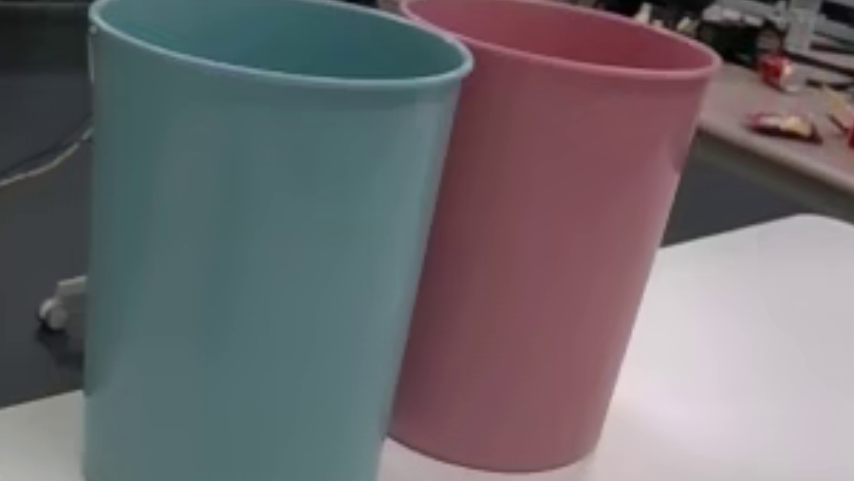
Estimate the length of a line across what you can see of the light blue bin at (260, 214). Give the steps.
Physical size: about 14.2 cm
Edge pixels: (90, 266), (418, 272)
Apparent size = sqrt((418 - 90)^2 + (272 - 266)^2) = 328 px
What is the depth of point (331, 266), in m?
0.448
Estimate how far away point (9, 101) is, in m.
3.859
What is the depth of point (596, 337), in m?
0.572
